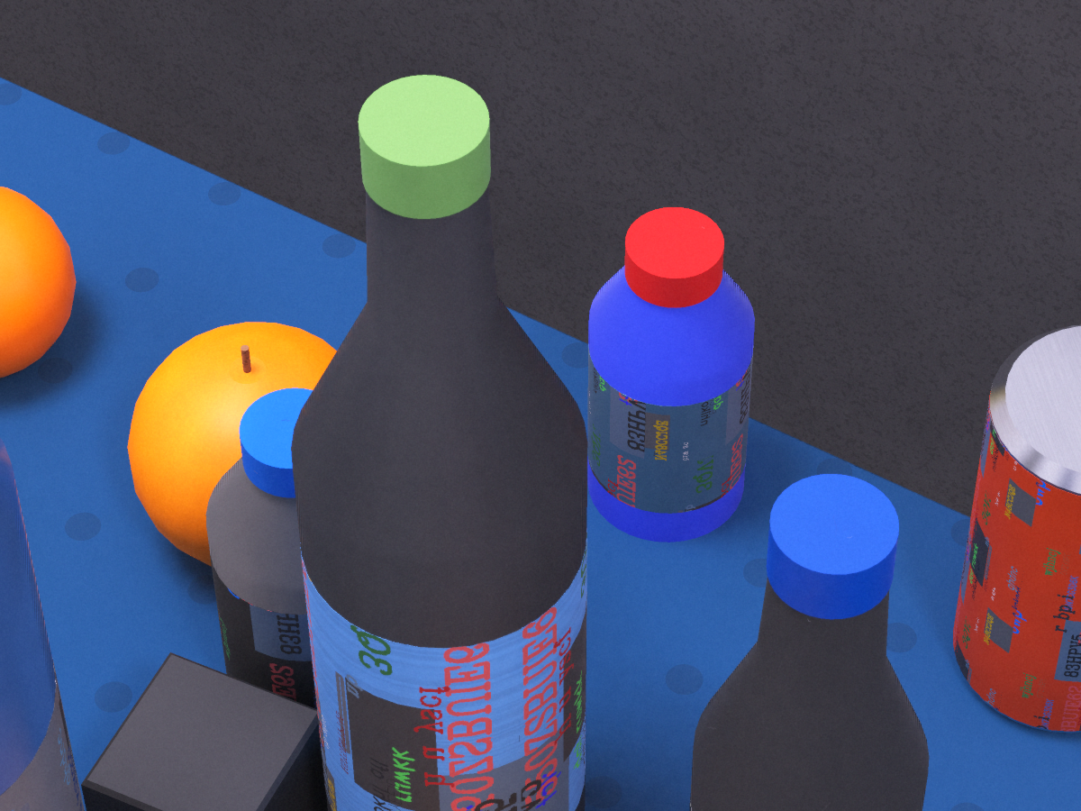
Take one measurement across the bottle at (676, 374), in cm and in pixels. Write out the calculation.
True span ≈ 5.1 cm
Edges: (588, 372), (750, 377)
Apparent span = sqrt((750 - 588)^2 + (377 - 372)^2) = 162 px
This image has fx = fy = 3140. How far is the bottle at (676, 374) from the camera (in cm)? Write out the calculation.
Distance = focal length * true span / apparent span = 3140 * 5.1 / 162 = 98.9 cm
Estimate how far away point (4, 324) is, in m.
1.030
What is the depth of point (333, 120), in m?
1.520
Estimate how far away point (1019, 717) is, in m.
0.966
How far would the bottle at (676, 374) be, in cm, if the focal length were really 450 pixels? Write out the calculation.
Distance = focal length * true span / apparent span = 450 * 5.1 / 162 = 14.2 cm
